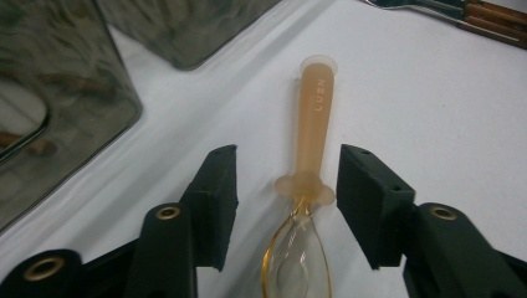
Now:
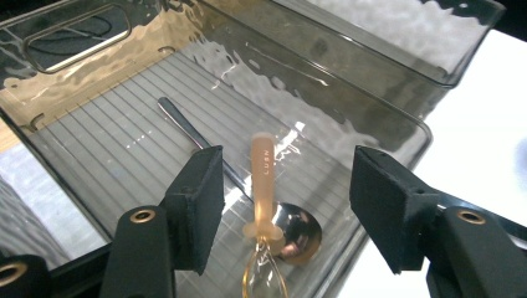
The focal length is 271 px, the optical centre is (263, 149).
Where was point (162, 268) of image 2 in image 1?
on the gripper
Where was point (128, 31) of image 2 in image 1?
out of view
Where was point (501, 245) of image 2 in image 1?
on the gripper
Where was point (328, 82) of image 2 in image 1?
out of view
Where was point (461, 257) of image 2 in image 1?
on the gripper
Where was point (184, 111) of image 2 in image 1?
out of view
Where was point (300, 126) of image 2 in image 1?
out of view
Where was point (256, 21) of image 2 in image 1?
out of view
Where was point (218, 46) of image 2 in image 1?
out of view
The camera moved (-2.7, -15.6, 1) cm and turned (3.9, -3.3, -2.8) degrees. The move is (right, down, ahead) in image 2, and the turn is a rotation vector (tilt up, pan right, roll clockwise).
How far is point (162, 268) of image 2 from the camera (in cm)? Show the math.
Match in image 1: it moves with the camera, so can't triangulate
Estimated depth ≈ 5.2 cm
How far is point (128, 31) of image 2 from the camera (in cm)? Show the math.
Match in image 1: out of view, so can't triangulate
Estimated depth ≈ 25.0 cm
